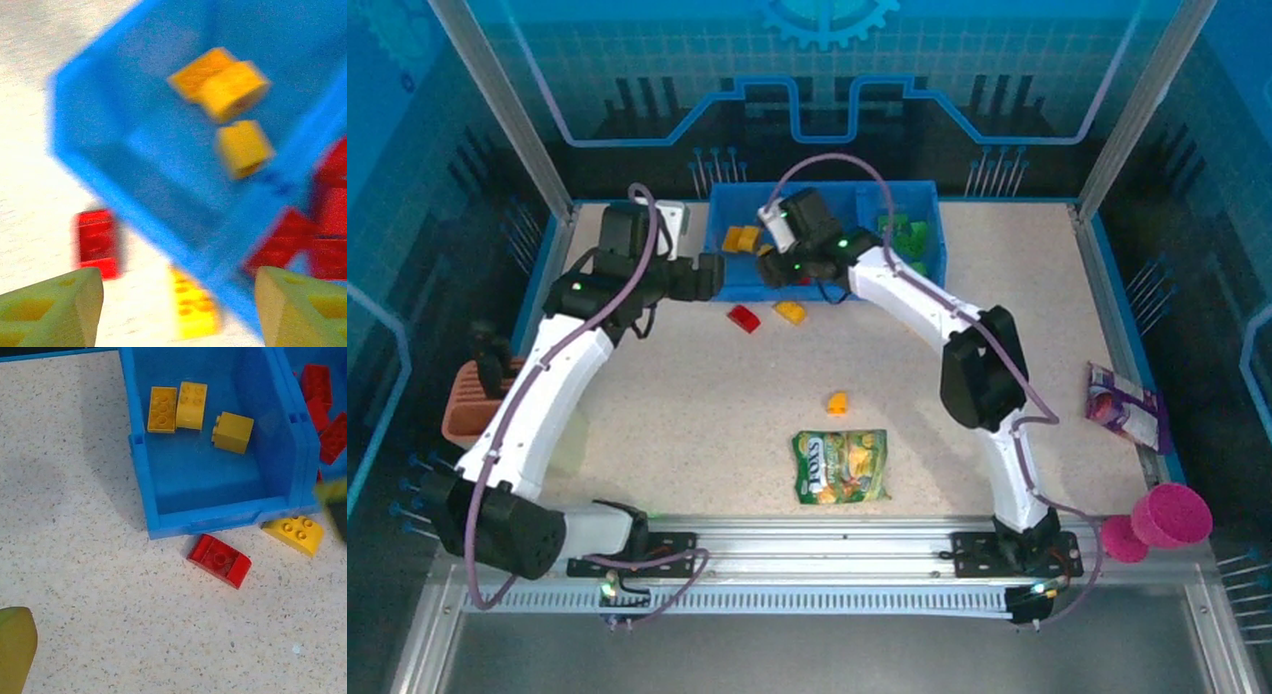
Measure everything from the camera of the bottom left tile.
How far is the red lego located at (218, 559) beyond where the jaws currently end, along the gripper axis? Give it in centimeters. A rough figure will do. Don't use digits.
Twenty-three centimetres.
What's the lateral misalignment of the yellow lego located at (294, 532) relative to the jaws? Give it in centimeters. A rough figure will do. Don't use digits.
Right eleven centimetres.
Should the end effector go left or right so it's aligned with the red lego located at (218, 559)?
Right.
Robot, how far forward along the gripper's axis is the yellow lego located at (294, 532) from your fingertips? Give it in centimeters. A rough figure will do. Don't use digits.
Twenty-five centimetres.
